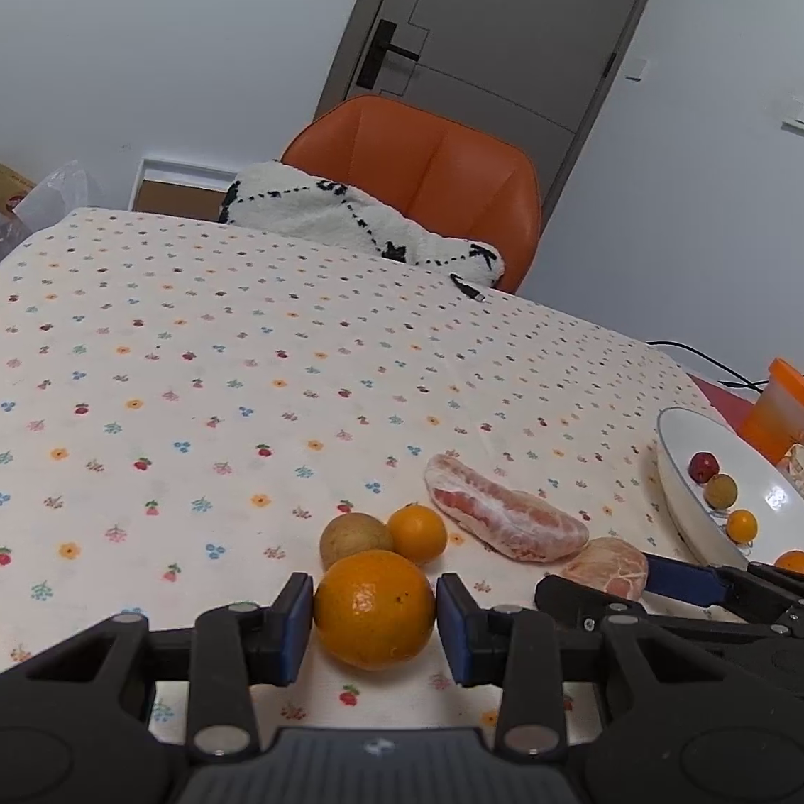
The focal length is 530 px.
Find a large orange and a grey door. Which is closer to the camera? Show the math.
Large orange: at (375, 609), depth ≈ 14.1 cm
Grey door: at (495, 64), depth ≈ 128.6 cm
Comparison: 14.1 < 128.6
Answer: large orange
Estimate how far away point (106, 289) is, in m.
0.296
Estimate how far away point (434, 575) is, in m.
0.216
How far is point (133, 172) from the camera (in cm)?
133.0
